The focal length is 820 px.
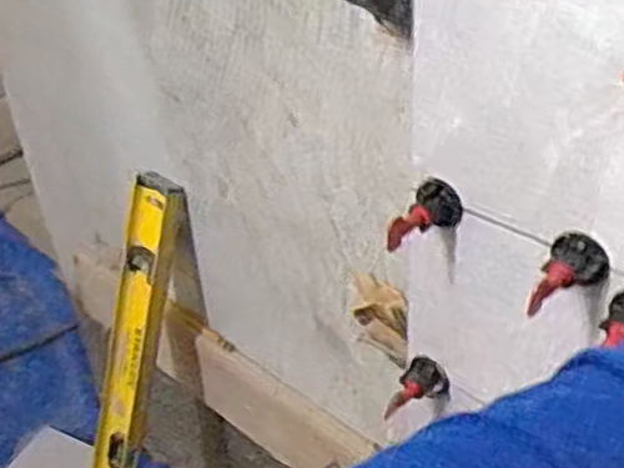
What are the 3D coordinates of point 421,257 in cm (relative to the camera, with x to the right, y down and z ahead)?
(7.1, 1.6, 54.5)

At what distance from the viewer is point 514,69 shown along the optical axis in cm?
42.5

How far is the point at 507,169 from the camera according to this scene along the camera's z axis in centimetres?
46.1

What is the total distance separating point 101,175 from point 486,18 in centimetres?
58.9

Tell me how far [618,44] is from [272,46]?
0.27m

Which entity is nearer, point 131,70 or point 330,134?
point 330,134

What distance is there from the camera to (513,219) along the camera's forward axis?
0.47 meters

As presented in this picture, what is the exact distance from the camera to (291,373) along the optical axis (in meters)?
0.79

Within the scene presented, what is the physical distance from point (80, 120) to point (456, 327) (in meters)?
0.52

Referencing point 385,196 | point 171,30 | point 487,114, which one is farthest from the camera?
point 171,30

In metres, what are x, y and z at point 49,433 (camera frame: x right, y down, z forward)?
(-0.388, 0.296, 1.177)

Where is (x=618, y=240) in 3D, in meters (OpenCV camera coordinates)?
(0.156, 0.003, 0.433)

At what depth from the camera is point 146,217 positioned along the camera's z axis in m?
0.78

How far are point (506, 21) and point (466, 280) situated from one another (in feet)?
0.58

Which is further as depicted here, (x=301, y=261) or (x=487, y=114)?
(x=301, y=261)

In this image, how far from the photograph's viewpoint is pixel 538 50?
1.346 ft

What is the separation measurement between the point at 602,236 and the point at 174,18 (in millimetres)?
379

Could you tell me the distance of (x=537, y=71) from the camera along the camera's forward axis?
1.368 ft

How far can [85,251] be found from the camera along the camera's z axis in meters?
1.00

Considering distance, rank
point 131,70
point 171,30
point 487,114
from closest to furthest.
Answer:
point 487,114 → point 171,30 → point 131,70

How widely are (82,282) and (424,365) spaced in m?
0.57

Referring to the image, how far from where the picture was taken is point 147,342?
2.708 ft

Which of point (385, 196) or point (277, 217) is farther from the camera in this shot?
point (277, 217)
